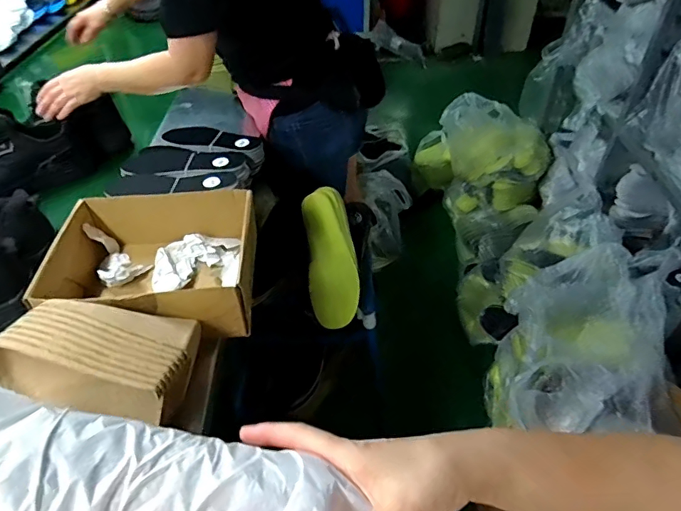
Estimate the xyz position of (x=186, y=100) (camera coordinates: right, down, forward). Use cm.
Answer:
(-38.7, -39.0, 121.3)

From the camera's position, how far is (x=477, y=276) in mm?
1517

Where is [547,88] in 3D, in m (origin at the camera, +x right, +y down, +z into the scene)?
(0.739, -0.597, 1.749)

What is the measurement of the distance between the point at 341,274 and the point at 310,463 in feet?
2.279

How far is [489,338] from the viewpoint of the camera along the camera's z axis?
1.438 metres

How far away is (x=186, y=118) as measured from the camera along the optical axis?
3.779 ft

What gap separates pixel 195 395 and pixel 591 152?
135.5cm

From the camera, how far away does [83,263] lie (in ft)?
2.332

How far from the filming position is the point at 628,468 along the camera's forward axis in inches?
12.65

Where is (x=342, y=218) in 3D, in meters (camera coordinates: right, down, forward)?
(0.003, -0.081, 1.056)

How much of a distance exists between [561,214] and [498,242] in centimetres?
27.1

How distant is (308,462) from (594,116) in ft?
4.656

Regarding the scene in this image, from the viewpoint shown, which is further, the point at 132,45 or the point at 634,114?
the point at 132,45

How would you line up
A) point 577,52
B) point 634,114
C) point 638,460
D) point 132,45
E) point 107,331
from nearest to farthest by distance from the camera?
point 638,460 → point 107,331 → point 634,114 → point 577,52 → point 132,45

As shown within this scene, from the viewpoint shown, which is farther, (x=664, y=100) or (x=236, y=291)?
(x=664, y=100)

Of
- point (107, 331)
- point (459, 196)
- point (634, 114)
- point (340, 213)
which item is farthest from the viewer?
point (459, 196)

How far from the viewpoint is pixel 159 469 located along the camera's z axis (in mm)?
276

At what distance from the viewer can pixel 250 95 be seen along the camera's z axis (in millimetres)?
1039

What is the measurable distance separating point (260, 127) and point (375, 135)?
100.4 cm

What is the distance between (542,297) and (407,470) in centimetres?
90.9

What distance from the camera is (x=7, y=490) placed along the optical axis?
9.55 inches

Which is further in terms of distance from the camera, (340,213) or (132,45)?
(132,45)

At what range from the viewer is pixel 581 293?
1.095 m
